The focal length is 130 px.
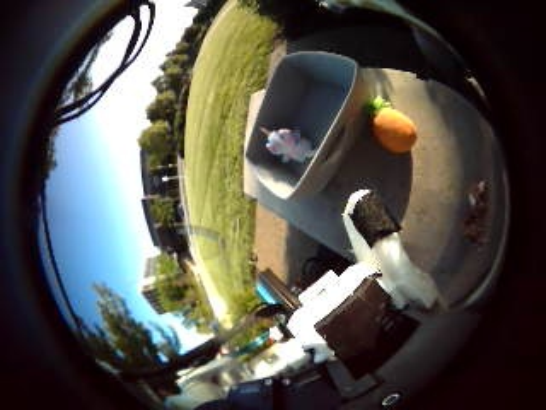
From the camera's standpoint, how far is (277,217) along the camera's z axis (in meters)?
1.445

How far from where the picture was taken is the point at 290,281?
146.8 cm

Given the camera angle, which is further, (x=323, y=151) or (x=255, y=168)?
(x=255, y=168)

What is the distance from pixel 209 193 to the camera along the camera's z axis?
3.581 metres

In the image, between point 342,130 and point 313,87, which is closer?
point 342,130

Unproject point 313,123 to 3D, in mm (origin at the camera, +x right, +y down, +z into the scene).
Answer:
(129, -251, 366)

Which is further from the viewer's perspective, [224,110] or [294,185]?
[224,110]

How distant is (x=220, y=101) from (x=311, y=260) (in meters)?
3.053

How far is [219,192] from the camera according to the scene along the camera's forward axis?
2.814 meters

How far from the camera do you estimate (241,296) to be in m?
1.806

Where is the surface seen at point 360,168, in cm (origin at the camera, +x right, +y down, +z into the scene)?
(23.6, -9.1, 30.0)

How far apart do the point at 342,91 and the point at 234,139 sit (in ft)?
6.305

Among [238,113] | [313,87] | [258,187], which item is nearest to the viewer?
[313,87]

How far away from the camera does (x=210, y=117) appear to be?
2.609 m

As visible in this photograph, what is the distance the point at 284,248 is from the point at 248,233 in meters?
0.806

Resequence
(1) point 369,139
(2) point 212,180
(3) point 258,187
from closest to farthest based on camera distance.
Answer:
(1) point 369,139 < (3) point 258,187 < (2) point 212,180

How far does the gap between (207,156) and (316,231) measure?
3.572 metres

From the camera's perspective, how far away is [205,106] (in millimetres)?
2776

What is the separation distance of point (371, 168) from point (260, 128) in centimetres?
33.7

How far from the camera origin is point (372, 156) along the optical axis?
0.268m

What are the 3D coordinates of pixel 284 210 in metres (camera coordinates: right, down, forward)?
(0.051, 0.038, 0.569)

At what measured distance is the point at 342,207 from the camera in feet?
1.198

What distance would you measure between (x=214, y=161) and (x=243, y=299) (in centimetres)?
287.4
